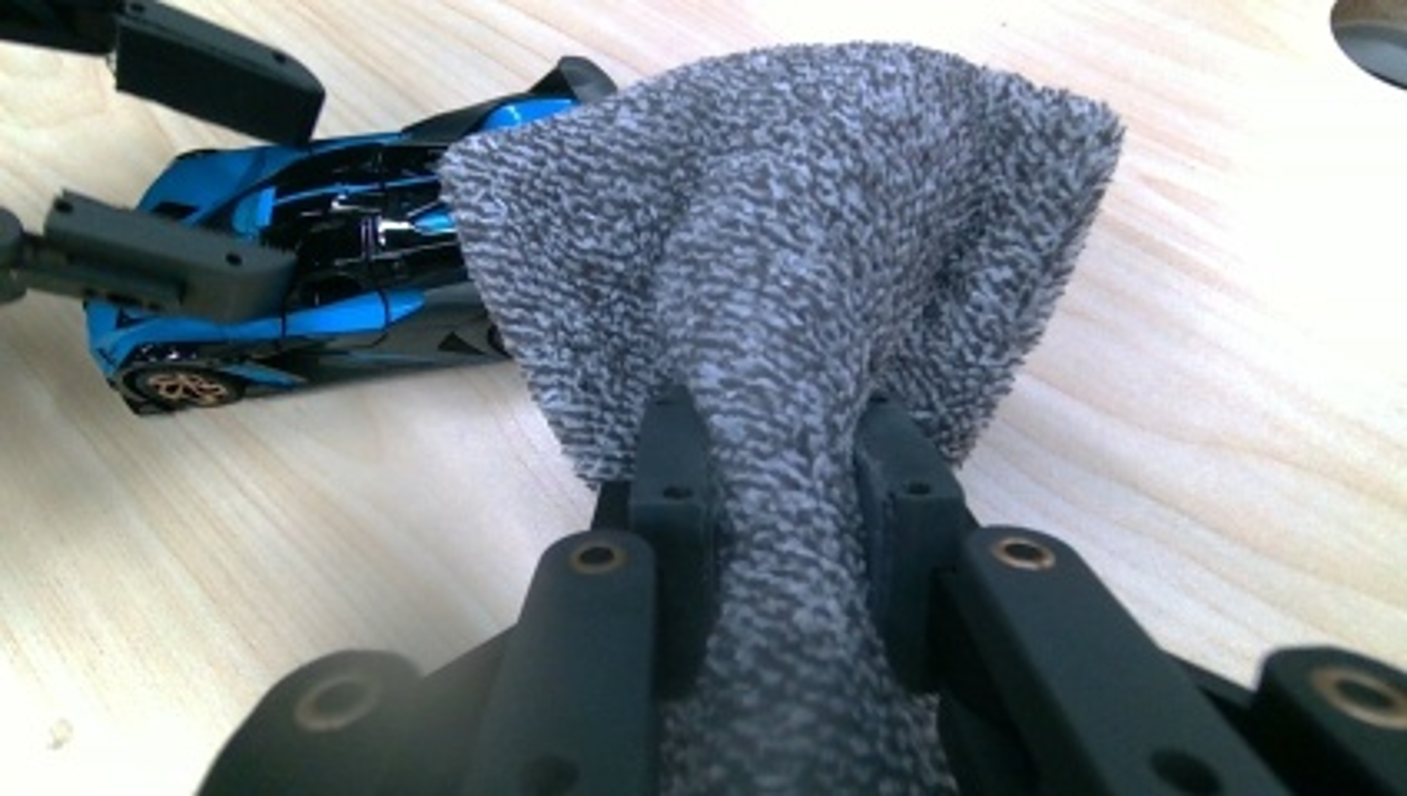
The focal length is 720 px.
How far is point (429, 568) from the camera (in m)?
0.168
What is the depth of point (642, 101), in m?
0.091
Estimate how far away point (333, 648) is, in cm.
16.2
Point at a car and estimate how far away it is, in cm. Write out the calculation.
Position in the image: (330, 200)
Edge pixels: (332, 141), (389, 369)
Apparent size = √((389 − 332)² + (369 − 141)²) = 235 px
Physical size ≈ 5.9 cm
Distance = focal length × physical size / apparent size = 720 × 5.9 / 235 = 18.1 cm
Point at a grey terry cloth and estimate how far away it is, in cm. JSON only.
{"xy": [778, 233], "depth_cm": 8.4}
